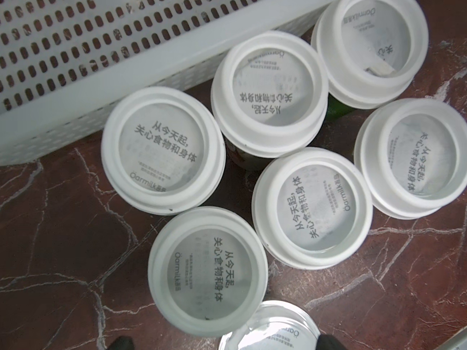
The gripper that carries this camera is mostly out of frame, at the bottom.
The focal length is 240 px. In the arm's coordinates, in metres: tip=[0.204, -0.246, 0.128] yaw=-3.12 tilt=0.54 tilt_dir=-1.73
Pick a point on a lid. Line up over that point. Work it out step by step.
Lid: pixel (207, 260)
Going straight down, the gripper lands at: (215, 305)
Offset right in the image: about -0.005 m
Offset up in the image: about 0.024 m
Image right, in the arm's axes = (cos(yaw), sin(yaw)) = (cos(-3.12), sin(-3.12)) = (-1.000, -0.022)
Image up, in the arm's axes = (-sin(yaw), cos(yaw)) = (0.022, -1.000)
Move = offset right * image right + offset up * image up = -0.005 * (-1.000, -0.022) + 0.024 * (0.022, -1.000) = (0.006, -0.024) m
New position = tip + move = (0.204, -0.246) + (0.006, -0.024) = (0.210, -0.270) m
Length of the move = sqrt(0.006^2 + (-0.024)^2) = 0.025 m
Lined up already (within 0.02 m)? 0.025 >= 0.02, so no
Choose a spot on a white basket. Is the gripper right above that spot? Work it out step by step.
White basket: pixel (113, 43)
Going straight down, the gripper lands at: (215, 305)
Offset right in the image: about -0.084 m
Offset up in the image: about 0.191 m
Image right, in the arm's axes = (cos(yaw), sin(yaw)) = (cos(-3.12), sin(-3.12)) = (-1.000, -0.022)
Image up, in the arm's axes = (-sin(yaw), cos(yaw)) = (0.022, -1.000)
Move = offset right * image right + offset up * image up = -0.084 * (-1.000, -0.022) + 0.191 * (0.022, -1.000) = (0.088, -0.189) m
New position = tip + move = (0.204, -0.246) + (0.088, -0.189) = (0.292, -0.435) m
Length of the move = sqrt(0.088^2 + (-0.189)^2) = 0.208 m
Lined up (within 0.02 m)? 0.208 >= 0.02, so no
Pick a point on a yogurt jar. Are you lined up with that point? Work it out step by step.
Yogurt jar: pixel (163, 145)
Going straight down, the gripper lands at: (215, 305)
Offset right in the image: about -0.031 m
Offset up in the image: about 0.090 m
Image right, in the arm's axes = (cos(yaw), sin(yaw)) = (cos(-3.12), sin(-3.12)) = (-1.000, -0.022)
Image up, in the arm's axes = (-sin(yaw), cos(yaw)) = (0.022, -1.000)
Move = offset right * image right + offset up * image up = -0.031 * (-1.000, -0.022) + 0.090 * (0.022, -1.000) = (0.033, -0.089) m
New position = tip + move = (0.204, -0.246) + (0.033, -0.089) = (0.237, -0.335) m
Length of the move = sqrt(0.033^2 + (-0.089)^2) = 0.095 m
Lined up (within 0.02 m)? 0.095 >= 0.02, so no
